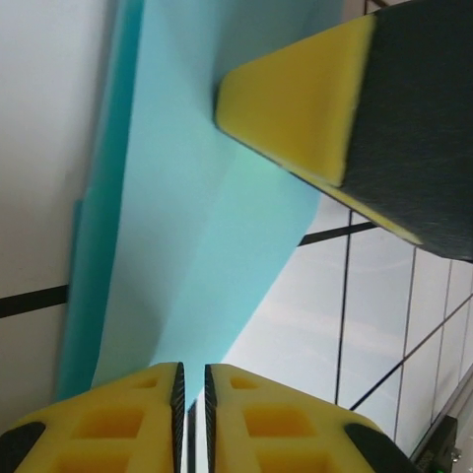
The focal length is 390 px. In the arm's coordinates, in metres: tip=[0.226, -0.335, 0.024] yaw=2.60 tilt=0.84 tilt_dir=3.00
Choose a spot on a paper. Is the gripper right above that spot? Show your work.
Paper: pixel (191, 197)
Going straight down, the gripper lands at: (153, 359)
Gap right in the picture ≈ 0.014 m
Gap up in the picture ≈ 0.043 m
Picture right, in the arm's axes = (cos(yaw), sin(yaw)) = (cos(2.60), sin(2.60)) = (-0.857, 0.516)
Picture up, in the arm's axes = (-sin(yaw), cos(yaw)) = (-0.516, -0.857)
Move = gap right × picture right + gap up × picture up = 0.014 × (-0.857, 0.516) + 0.043 × (-0.516, -0.857) = (-0.034, -0.030) m
Target = tip + move = (0.226, -0.335) + (-0.034, -0.030) = (0.192, -0.365) m
Length of the move = √((-0.034)² + (-0.030)²) = 0.045 m
Lined up (within 0.02 m)? 0.045 ≥ 0.02, so no
